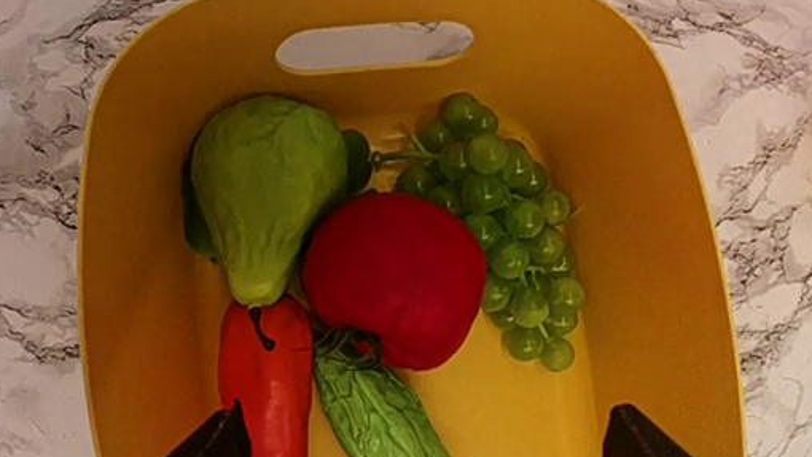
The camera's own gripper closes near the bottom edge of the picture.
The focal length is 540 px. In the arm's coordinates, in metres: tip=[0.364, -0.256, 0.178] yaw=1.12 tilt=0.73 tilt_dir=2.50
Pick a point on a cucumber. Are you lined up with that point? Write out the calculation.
Cucumber: pixel (379, 421)
Going straight down, the gripper lands at: (375, 371)
Offset right in the image ~ 0.000 m
Offset up in the image ~ -0.021 m
Image right, in the arm's axes = (cos(yaw), sin(yaw)) = (cos(1.12), sin(1.12)) = (0.436, 0.900)
Image up, in the arm's axes = (-sin(yaw), cos(yaw)) = (-0.900, 0.436)
Move = offset right * image right + offset up * image up = 0.000 * (0.436, 0.900) + (-0.021) * (-0.900, 0.436) = (0.019, -0.009) m
New position = tip + move = (0.364, -0.256) + (0.019, -0.009) = (0.383, -0.265) m
Distance to move = sqrt(0.019**2 + (-0.009)**2) = 0.021 m
Lined up (within 0.02 m)? 0.021 >= 0.02, so no
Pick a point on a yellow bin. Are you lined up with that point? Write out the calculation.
Yellow bin: pixel (573, 78)
Going straight down, the gripper lands at: (375, 371)
Offset right in the image ~ 0.085 m
Offset up in the image ~ 0.123 m
Image right, in the arm's axes = (cos(yaw), sin(yaw)) = (cos(1.12), sin(1.12)) = (0.436, 0.900)
Image up, in the arm's axes = (-sin(yaw), cos(yaw)) = (-0.900, 0.436)
Move = offset right * image right + offset up * image up = 0.085 * (0.436, 0.900) + 0.123 * (-0.900, 0.436) = (-0.074, 0.130) m
New position = tip + move = (0.364, -0.256) + (-0.074, 0.130) = (0.290, -0.126) m
Distance to move = sqrt((-0.074)**2 + 0.130**2) = 0.150 m
Lined up (within 0.02 m)? 0.150 >= 0.02, so no
